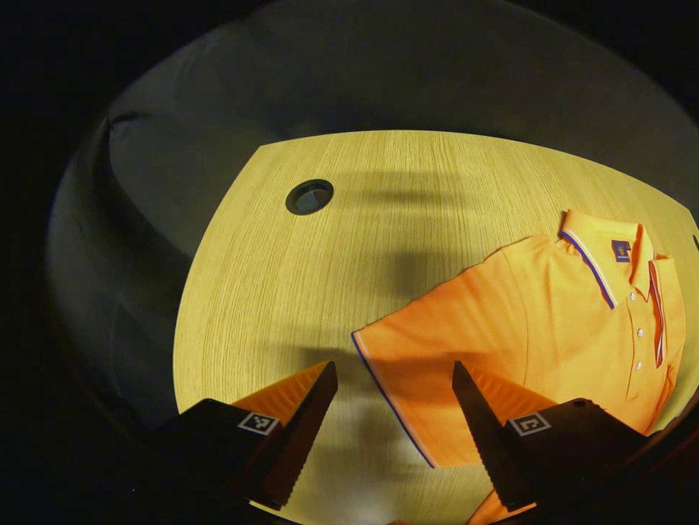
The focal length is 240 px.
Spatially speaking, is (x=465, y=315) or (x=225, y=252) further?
(x=225, y=252)

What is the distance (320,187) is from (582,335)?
0.321 meters

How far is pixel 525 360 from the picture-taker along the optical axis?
0.125m

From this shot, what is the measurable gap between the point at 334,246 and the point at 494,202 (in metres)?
0.172

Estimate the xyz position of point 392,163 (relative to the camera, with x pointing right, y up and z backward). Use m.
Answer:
(0.048, 0.138, -0.259)

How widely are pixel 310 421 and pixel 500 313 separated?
157 millimetres

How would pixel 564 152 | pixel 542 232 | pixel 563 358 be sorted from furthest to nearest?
pixel 564 152 → pixel 542 232 → pixel 563 358

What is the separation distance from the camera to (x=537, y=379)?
113 millimetres

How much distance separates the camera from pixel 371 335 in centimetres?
16.5

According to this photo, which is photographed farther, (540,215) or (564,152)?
(564,152)

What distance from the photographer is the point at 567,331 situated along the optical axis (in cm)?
12.1

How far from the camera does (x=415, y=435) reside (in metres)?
0.120

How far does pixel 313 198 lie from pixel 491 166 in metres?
0.222

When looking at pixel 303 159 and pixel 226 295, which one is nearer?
pixel 226 295

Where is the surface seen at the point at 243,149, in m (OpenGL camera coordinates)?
(-0.214, 0.240, -0.366)

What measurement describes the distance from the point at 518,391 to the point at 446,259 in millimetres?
132

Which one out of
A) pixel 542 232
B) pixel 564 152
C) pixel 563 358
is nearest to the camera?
pixel 563 358

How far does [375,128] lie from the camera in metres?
0.309

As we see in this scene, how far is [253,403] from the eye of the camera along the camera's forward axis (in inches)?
3.53

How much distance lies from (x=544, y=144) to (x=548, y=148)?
15mm

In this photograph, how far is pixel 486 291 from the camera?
0.161m

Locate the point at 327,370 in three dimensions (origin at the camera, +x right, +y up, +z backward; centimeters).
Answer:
(-1.8, -7.9, -13.9)

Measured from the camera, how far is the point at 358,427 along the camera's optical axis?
136 mm
